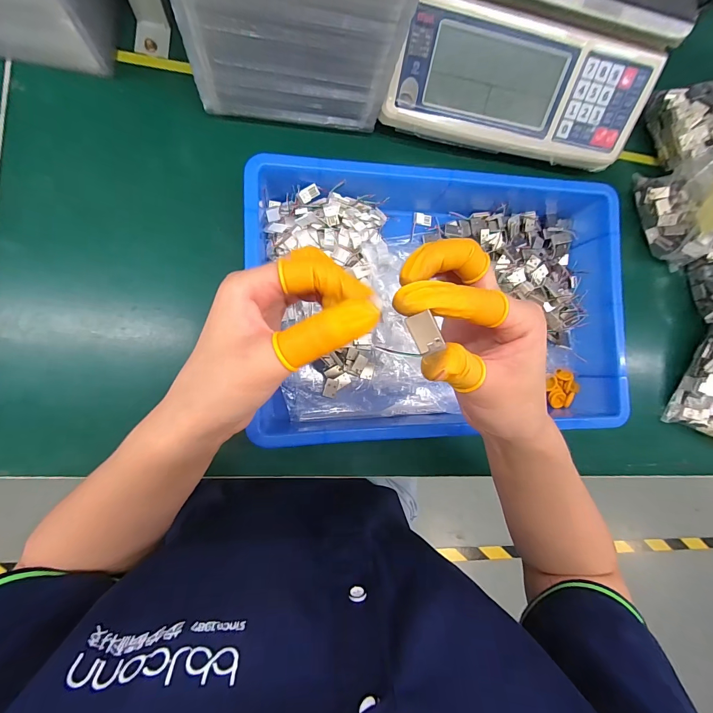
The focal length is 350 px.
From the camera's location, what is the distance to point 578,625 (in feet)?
0.796

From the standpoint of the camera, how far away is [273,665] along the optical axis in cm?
16.6

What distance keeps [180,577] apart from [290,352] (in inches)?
6.95

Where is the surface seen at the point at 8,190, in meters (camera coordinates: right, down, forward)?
(-0.309, -0.147, 0.310)

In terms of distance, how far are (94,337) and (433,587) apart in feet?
1.139

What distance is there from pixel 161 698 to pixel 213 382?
5.41 inches

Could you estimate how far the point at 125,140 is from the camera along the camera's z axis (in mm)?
332

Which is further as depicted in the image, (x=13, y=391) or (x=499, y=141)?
(x=499, y=141)

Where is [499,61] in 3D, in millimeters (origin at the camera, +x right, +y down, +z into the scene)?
(137, -284, 336)

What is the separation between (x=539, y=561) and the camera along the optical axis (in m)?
0.308

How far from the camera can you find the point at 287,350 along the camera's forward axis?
15.3 cm

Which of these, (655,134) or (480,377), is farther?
(655,134)

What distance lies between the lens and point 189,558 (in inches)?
9.42

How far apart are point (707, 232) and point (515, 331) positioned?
0.392 metres

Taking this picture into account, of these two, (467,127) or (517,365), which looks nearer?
(517,365)

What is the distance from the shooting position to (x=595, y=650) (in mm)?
224

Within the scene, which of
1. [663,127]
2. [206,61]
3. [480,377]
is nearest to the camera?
[480,377]

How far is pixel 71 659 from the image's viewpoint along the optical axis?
0.162 meters

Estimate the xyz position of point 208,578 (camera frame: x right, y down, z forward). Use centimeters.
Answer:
(-9.3, 13.9, 21.9)

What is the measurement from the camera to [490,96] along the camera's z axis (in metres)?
0.352

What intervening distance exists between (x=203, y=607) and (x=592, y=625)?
0.256 m

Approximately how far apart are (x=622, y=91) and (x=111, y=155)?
506mm

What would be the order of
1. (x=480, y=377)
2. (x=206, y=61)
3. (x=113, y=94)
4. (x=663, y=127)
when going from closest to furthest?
(x=480, y=377) → (x=206, y=61) → (x=113, y=94) → (x=663, y=127)
